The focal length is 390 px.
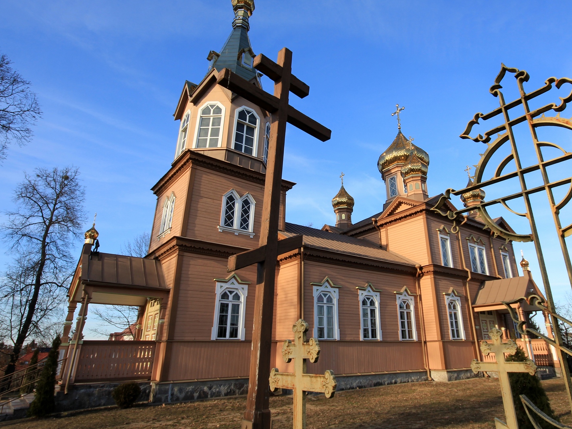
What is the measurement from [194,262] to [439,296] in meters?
11.0

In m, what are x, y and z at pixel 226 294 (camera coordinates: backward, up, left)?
(-13.67, -2.73, 1.97)

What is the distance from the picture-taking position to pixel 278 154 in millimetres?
4518

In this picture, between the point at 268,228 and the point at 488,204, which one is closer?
the point at 488,204

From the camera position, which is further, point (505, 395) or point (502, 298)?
point (502, 298)

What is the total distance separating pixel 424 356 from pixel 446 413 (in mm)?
8662

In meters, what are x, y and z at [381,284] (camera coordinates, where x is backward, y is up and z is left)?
(-16.42, -2.98, -4.13)

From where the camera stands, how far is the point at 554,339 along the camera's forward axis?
9.71 feet

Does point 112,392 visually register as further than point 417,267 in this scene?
No

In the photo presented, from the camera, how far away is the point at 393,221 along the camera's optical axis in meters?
19.5

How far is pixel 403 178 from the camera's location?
2322cm

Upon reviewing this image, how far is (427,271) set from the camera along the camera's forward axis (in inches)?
684

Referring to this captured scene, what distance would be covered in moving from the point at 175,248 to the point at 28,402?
5734 mm

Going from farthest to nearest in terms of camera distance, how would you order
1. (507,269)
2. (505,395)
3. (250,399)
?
1. (507,269)
2. (250,399)
3. (505,395)

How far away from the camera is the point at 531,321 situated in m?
24.4

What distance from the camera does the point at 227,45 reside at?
18119mm

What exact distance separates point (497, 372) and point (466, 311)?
1694cm

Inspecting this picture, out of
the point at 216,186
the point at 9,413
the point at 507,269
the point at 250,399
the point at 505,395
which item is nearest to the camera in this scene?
the point at 505,395

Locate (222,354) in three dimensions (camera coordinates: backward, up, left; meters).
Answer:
(-12.98, -4.48, 1.98)

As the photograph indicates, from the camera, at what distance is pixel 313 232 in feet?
61.0

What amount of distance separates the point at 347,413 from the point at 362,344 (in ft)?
19.0

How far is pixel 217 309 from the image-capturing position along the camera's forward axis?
13.3 m

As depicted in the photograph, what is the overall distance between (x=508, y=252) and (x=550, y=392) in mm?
13382
